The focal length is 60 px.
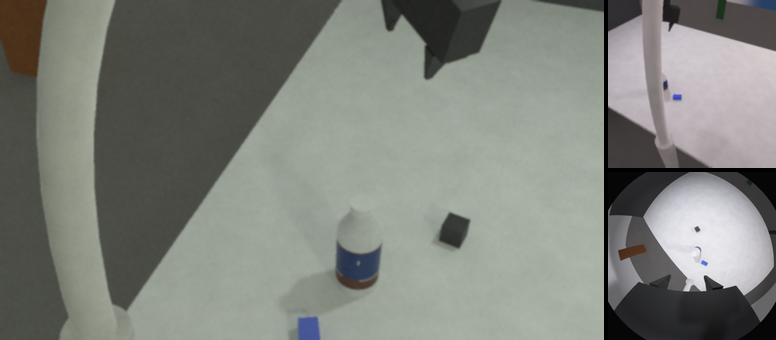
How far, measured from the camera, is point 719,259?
454 millimetres

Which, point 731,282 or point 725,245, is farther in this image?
point 731,282

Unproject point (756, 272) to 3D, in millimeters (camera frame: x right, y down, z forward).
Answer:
(734, 186, 363)

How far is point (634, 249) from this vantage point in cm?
138.5

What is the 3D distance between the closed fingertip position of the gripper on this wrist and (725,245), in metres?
0.427

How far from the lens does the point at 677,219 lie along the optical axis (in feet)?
1.473

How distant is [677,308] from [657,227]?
0.703m

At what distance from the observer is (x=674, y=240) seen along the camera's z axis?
510 millimetres

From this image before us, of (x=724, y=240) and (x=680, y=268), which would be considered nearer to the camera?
(x=724, y=240)

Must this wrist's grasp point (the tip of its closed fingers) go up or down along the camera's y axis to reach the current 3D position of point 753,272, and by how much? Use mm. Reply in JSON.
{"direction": "down", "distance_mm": 138}

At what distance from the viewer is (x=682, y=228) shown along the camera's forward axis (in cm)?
46.5

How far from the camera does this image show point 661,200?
1.365ft

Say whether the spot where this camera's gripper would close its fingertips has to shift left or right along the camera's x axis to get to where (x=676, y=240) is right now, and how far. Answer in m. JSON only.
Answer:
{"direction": "left", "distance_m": 0.126}

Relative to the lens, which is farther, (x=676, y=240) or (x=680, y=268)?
(x=680, y=268)

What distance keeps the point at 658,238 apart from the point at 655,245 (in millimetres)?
1363

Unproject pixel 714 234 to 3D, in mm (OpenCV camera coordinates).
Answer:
(174, -165, 414)

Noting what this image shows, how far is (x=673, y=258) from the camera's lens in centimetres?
56.3

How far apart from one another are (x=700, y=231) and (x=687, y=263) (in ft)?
0.979

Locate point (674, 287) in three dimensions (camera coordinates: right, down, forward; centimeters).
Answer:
(-63.2, 118.0, 193.5)

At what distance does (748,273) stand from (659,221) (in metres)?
1.105

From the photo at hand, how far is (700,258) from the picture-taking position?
494 mm

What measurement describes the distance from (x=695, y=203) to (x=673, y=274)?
1.837 m

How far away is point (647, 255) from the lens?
1.908 meters

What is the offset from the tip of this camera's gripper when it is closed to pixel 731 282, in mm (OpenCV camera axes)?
(413, 229, 364)

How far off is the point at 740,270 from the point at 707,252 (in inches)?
14.97
